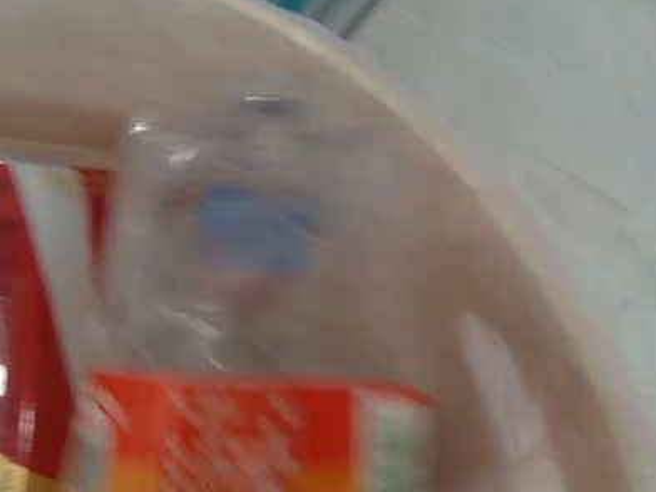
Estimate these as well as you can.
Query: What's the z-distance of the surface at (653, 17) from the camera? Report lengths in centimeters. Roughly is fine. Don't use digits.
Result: Forty-nine centimetres
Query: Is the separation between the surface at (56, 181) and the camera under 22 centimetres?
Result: Yes
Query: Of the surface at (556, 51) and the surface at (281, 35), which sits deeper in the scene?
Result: The surface at (556, 51)
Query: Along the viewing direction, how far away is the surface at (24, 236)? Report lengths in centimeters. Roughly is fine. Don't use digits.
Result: Fourteen centimetres
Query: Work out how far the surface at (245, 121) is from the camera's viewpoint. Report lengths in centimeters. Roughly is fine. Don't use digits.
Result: Sixteen centimetres
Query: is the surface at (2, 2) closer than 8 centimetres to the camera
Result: No
